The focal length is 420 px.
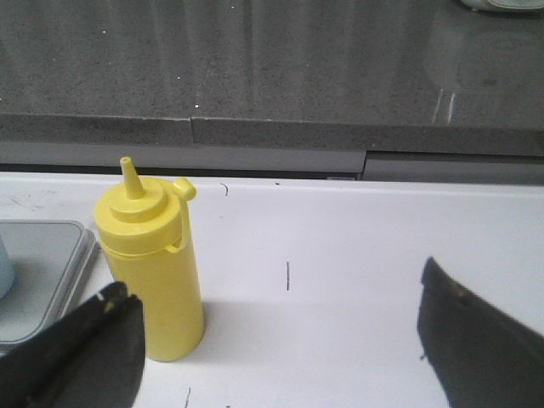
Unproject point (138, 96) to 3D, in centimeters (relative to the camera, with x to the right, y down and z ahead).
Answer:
(-16.9, -12.7, 54.6)

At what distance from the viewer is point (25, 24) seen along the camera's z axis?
0.732 metres

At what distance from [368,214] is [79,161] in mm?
389

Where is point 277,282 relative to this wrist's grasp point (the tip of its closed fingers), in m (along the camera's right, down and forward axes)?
(0.006, 0.061, 0.323)

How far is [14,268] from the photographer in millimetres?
400

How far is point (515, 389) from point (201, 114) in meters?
0.478

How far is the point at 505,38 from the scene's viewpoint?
2.386 feet

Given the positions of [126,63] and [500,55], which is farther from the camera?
[500,55]

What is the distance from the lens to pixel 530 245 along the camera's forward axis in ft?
1.596

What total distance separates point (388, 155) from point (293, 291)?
23.5cm

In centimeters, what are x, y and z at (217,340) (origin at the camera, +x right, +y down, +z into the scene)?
(-4.8, 13.5, 38.9)

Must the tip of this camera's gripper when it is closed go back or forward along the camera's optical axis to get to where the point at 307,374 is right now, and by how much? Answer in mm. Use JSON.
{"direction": "forward", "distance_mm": 250}

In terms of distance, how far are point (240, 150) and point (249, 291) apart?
19.9cm

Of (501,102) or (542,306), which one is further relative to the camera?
(501,102)

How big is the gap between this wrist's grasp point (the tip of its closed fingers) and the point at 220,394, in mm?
274

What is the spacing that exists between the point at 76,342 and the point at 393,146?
1.605 ft

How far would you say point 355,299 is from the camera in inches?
16.77

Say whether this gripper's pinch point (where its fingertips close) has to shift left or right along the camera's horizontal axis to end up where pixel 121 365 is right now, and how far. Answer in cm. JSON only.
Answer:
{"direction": "left", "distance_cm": 3.9}

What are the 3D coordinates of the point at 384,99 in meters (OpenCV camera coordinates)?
(0.151, -0.124, 0.550)

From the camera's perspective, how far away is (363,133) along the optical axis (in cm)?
51.2

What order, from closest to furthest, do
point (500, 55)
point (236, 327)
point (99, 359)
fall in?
point (99, 359), point (236, 327), point (500, 55)

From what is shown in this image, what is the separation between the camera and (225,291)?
0.431m

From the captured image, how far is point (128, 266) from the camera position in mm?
285

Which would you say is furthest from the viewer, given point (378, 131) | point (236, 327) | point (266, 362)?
point (378, 131)

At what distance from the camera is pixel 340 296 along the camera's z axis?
1.408 feet

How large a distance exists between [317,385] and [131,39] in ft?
1.953

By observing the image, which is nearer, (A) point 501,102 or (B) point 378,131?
(B) point 378,131
